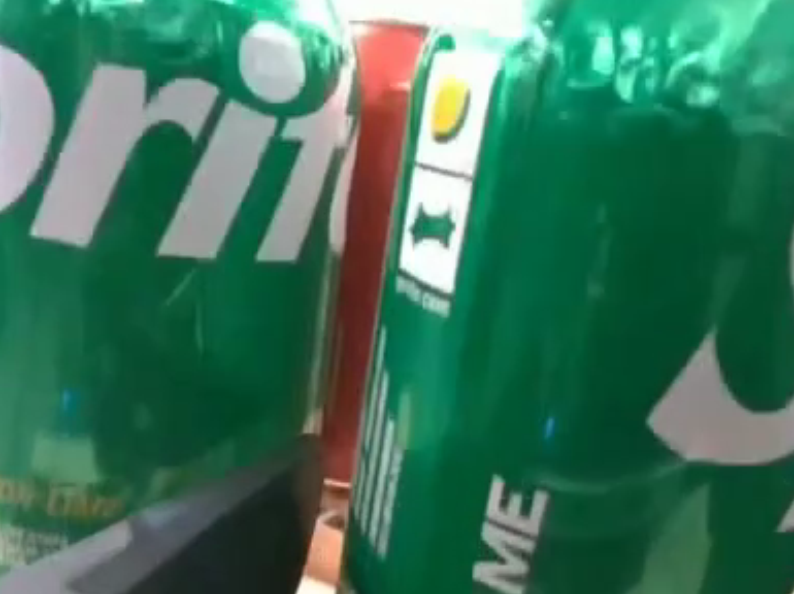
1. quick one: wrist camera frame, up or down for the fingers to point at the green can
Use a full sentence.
Judging by the wrist camera, the tool tip reaches alignment with the green can by moving up.
